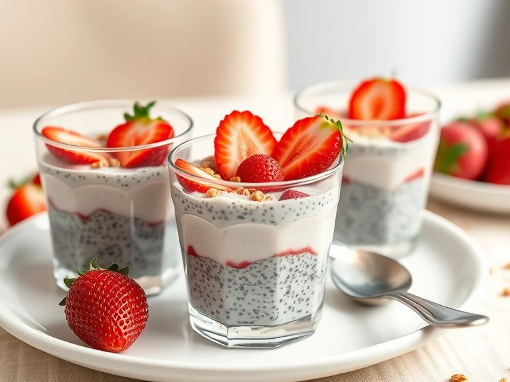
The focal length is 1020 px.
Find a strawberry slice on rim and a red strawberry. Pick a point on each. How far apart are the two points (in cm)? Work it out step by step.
Strawberry slice on rim: pixel (309, 147), depth ≈ 46.7 cm
Red strawberry: pixel (105, 308), depth ≈ 44.6 cm
Offset across the image ≈ 11.6 cm
Depth offset = 46.7 - 44.6 = 2.1 cm
Distance = √(offset across the image² + depth offset²) = √(11.6² + 2.1²) = 11.8 cm
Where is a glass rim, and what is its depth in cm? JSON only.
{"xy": [248, 184], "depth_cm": 43.6}
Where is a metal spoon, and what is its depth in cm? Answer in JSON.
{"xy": [392, 286], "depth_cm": 51.1}
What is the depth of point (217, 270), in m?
0.46
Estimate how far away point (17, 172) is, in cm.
68.1
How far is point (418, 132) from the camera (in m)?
0.56
